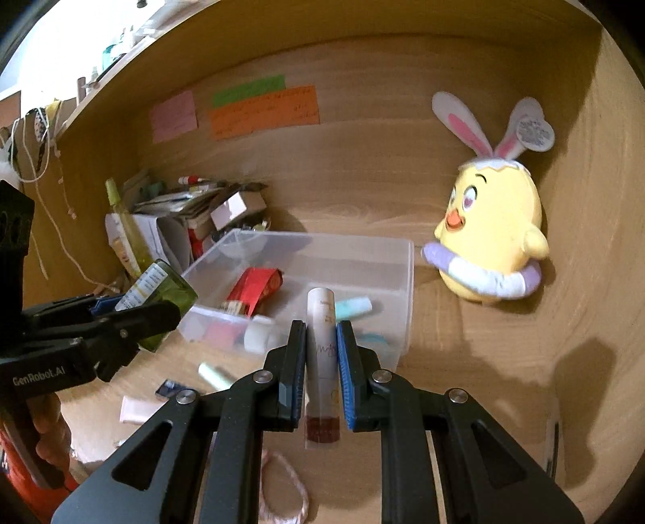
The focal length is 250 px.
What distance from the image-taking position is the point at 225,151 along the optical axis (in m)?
0.404

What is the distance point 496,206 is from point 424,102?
188 millimetres

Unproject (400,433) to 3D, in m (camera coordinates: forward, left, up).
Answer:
(0.052, -0.022, -0.043)

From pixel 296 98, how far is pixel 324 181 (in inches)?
5.74

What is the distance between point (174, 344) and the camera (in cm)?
28.4

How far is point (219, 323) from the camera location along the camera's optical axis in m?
0.224

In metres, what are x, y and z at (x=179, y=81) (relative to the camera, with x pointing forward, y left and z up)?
(0.316, 0.263, 0.354)

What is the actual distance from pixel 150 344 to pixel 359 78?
39.2cm

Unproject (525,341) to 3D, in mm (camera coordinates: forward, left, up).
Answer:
(211, -248, -88)

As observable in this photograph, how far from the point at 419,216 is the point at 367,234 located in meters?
0.095

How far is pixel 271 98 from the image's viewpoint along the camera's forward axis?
1.078ft

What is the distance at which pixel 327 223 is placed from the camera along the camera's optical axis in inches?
16.99

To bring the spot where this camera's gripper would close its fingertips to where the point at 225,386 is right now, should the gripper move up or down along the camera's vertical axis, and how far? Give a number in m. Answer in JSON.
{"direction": "down", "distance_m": 0.082}

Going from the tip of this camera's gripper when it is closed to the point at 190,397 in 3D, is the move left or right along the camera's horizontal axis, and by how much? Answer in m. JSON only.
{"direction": "left", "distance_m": 0.042}

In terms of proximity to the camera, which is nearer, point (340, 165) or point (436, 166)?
point (436, 166)

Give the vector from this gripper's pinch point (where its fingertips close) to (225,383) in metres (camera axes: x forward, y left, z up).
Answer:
(0.088, 0.094, -0.080)

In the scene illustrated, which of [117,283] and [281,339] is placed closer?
[281,339]

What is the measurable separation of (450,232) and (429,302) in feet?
0.309

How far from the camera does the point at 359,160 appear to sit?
35.5cm

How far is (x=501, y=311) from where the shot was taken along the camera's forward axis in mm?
257

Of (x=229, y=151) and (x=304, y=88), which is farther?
(x=229, y=151)

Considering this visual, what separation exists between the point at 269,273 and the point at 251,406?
0.892 ft

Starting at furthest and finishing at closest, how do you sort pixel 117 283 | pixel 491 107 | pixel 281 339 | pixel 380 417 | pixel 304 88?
pixel 117 283
pixel 304 88
pixel 491 107
pixel 281 339
pixel 380 417

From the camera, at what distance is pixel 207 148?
0.408 m

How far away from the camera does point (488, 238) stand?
0.212 m

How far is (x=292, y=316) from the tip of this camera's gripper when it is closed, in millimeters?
183

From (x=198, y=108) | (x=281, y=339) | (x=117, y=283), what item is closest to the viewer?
(x=281, y=339)
